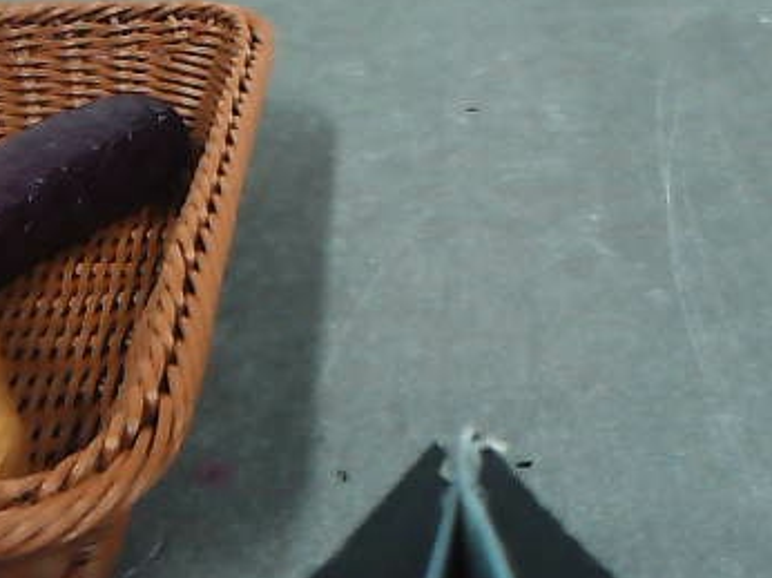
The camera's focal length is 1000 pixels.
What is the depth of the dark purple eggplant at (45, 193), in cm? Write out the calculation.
Physical size ≈ 4.1 cm
Edge pixels: (16, 134), (70, 244)
Apparent size = √((70 − 16)² + (244 − 134)²) = 123 px
Depth = focal length × physical size ÷ apparent size = 1000 × 4.1 ÷ 123 = 33.3 cm
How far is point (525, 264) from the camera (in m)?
0.38
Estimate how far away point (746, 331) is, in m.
0.35
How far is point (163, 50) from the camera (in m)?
0.41
